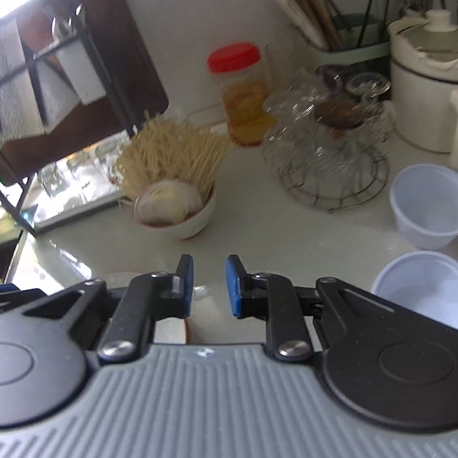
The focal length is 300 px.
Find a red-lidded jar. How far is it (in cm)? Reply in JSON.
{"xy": [234, 66], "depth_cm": 45.2}
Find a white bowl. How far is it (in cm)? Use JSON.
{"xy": [428, 283], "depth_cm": 24.8}
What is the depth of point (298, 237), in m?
0.364
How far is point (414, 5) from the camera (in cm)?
38.4
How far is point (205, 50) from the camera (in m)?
0.512
